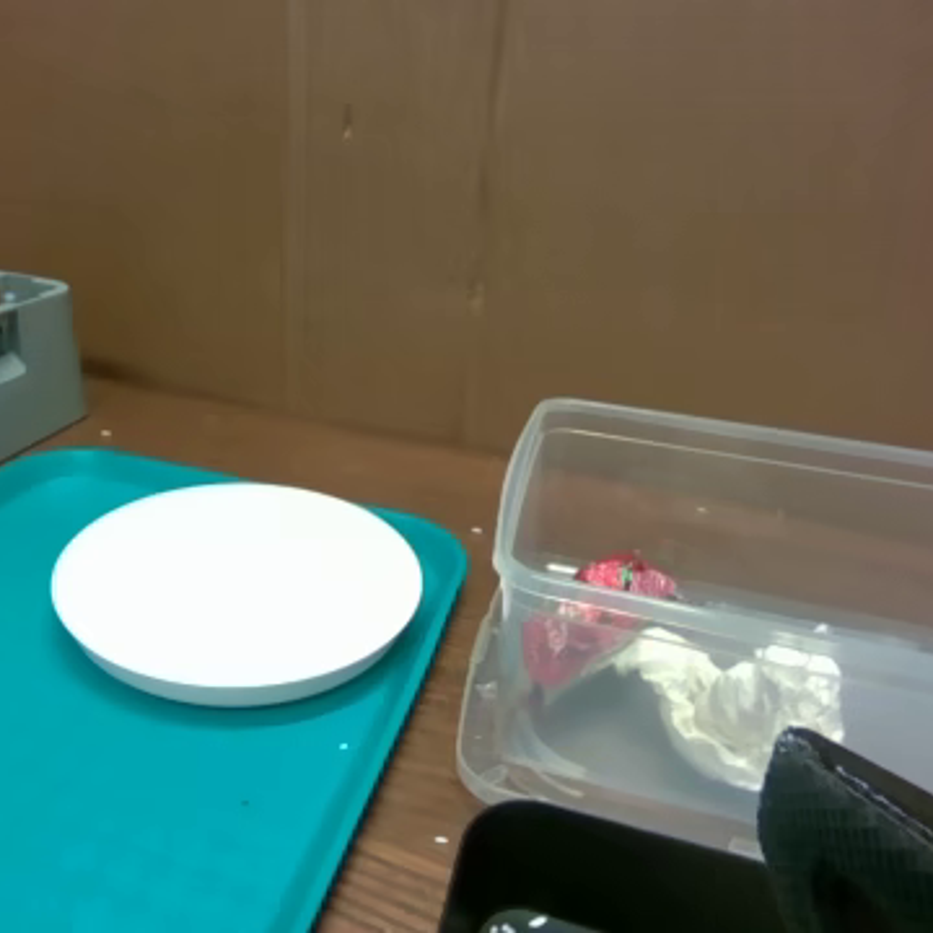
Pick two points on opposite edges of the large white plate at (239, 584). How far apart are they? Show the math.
Physical span ≈ 18.0 cm
Opposite edges: (53, 594), (421, 594)
Span in pixels = 421 − 53 = 368 px
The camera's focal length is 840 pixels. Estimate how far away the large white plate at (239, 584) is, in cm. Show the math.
Depth = focal length × physical span ÷ span in pixels = 840 × 18.0 ÷ 368 = 41.1 cm
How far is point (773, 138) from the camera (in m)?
0.498
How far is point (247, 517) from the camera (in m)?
0.496
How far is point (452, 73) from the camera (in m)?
0.546
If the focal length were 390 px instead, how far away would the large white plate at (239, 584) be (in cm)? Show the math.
Depth = focal length × physical span ÷ span in pixels = 390 × 18.0 ÷ 368 = 19.1 cm
